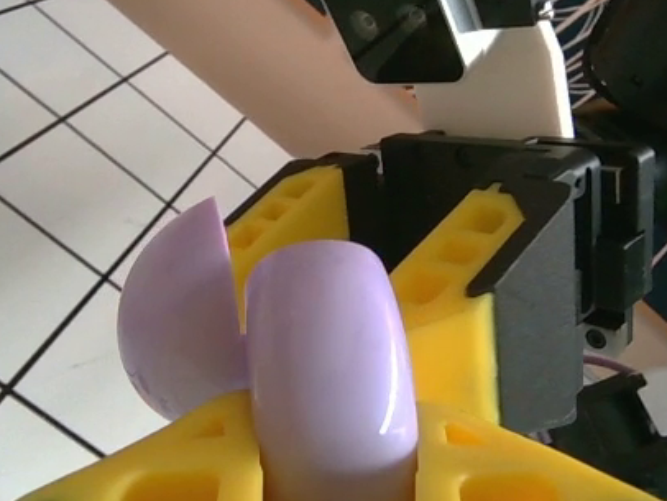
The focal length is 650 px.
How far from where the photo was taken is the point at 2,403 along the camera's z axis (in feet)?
1.060

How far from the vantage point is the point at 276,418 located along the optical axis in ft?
0.244

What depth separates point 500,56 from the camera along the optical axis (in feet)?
0.589

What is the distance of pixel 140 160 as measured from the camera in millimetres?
505

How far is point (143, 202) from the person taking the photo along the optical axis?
18.84 inches

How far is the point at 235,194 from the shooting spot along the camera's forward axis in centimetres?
56.1

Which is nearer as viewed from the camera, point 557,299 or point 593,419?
point 557,299

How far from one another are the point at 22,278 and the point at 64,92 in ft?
0.615

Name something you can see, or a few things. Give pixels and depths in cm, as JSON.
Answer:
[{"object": "open lilac charging case", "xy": [319, 362], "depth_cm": 7.5}]

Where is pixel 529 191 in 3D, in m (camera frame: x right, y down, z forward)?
(0.046, -0.014, 0.153)

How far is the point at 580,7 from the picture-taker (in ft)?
2.011

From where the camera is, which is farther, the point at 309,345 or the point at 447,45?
the point at 447,45

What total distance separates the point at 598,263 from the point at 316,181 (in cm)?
8.2

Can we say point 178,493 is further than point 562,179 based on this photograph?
No

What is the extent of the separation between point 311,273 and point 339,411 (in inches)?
0.67

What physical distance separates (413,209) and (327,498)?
0.458ft

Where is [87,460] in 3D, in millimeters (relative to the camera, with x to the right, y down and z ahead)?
(-124, 106, 334)

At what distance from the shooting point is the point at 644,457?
422mm
